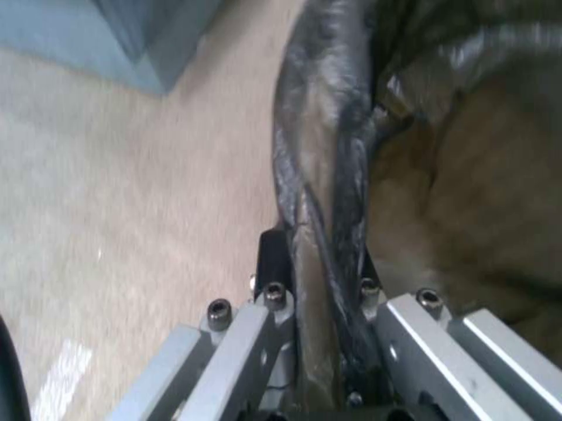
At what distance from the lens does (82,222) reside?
18.45 inches

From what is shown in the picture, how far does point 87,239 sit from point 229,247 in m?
0.233

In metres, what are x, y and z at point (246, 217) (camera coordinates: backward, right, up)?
(-0.448, -0.053, -0.003)

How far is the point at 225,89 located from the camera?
21.80 inches

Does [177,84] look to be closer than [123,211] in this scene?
No

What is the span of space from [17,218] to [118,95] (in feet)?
0.769

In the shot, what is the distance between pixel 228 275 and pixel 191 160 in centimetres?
17.8

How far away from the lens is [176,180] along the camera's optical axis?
48.6cm

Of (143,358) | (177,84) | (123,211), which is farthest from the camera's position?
(177,84)

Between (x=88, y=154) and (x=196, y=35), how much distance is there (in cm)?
27.0

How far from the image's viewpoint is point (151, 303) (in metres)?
0.413

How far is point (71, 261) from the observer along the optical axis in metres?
0.446

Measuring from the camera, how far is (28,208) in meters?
0.488

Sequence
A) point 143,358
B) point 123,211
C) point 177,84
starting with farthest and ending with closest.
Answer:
point 177,84 > point 123,211 > point 143,358

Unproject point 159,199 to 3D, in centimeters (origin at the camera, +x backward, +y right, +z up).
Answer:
(-47.5, -19.9, 2.0)

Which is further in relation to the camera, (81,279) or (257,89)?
(257,89)

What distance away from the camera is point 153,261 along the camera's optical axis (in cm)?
43.6

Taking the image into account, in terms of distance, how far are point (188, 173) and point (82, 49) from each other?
0.269 metres

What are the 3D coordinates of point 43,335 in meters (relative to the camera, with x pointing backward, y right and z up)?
(-0.410, -0.339, -0.129)

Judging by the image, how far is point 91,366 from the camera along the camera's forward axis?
38.7 centimetres

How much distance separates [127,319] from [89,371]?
0.213ft

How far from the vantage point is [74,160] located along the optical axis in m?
0.512

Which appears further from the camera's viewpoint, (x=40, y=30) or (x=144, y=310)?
(x=40, y=30)
